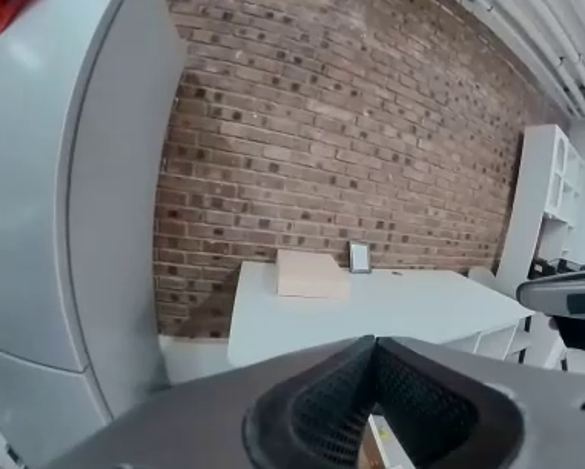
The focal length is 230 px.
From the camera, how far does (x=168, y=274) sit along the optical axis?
3.205 feet

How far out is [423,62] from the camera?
35.84 inches

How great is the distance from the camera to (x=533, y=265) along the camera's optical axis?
1.008m

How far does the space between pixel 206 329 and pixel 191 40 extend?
1.200 meters

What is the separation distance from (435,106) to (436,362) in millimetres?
1367

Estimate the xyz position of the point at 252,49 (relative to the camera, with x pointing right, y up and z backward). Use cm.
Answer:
(-21.0, 73.3, -82.1)

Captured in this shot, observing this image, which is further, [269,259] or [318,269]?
[269,259]

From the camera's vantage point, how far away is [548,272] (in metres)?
0.879

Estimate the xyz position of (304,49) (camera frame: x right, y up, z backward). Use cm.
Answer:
(0.2, 78.2, -84.6)

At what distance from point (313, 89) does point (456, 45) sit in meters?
1.004

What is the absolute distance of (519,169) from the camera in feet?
3.917

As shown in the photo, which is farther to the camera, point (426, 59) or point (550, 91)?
point (550, 91)

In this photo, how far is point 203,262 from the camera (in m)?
0.991

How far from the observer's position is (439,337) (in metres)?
0.540

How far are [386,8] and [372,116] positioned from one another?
0.622 m

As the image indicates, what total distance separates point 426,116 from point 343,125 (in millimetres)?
490

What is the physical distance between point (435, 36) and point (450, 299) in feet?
4.710

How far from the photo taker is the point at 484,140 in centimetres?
108.0

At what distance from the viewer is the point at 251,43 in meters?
0.814

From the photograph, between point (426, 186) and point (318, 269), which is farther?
point (426, 186)

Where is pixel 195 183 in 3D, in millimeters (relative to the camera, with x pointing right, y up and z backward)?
(-382, 190, -918)
